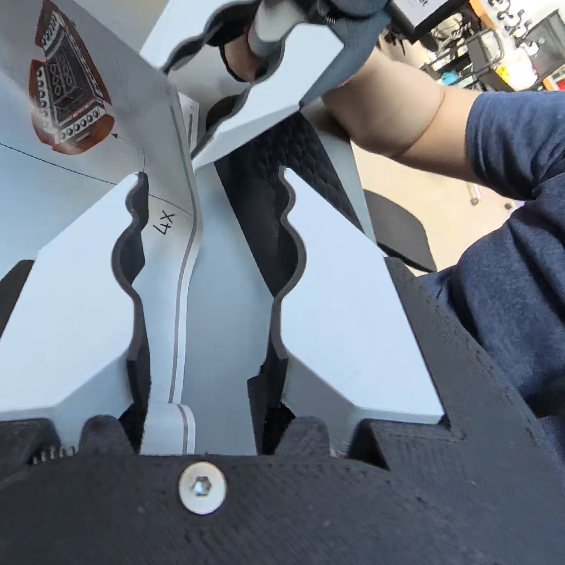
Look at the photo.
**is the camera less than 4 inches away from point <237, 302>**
Nope.

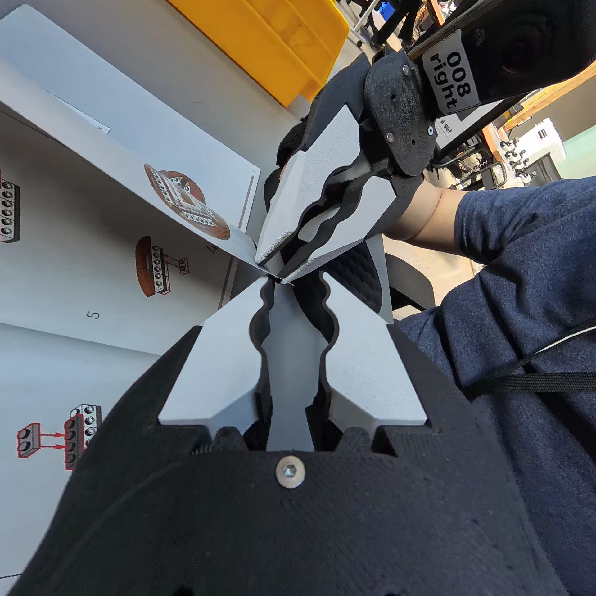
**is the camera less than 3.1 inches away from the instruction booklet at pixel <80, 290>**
Nope.

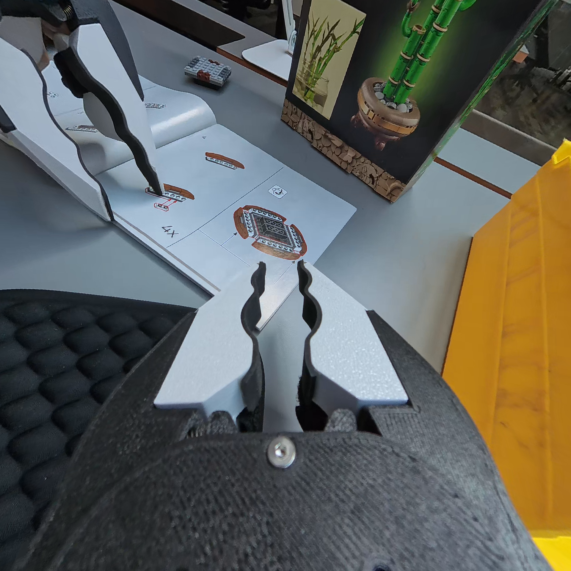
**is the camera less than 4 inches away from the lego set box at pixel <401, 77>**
Nope.

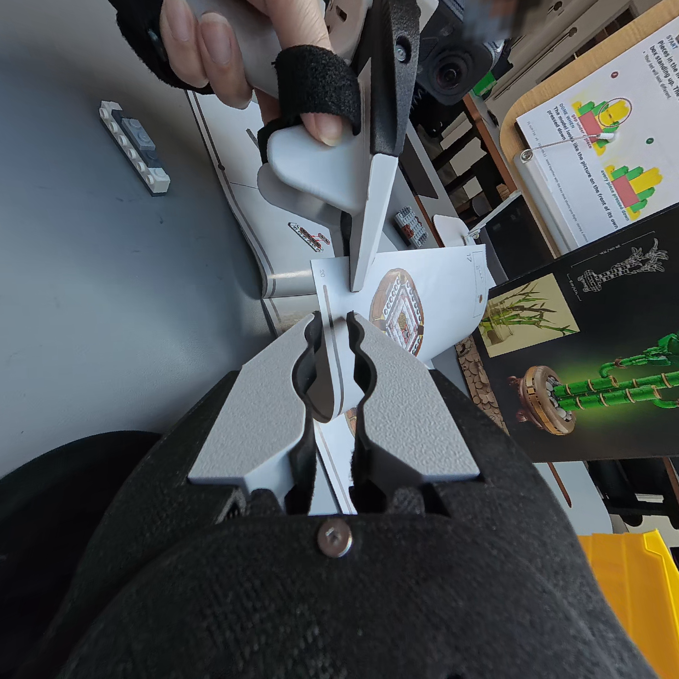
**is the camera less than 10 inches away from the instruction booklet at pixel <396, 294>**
Yep.

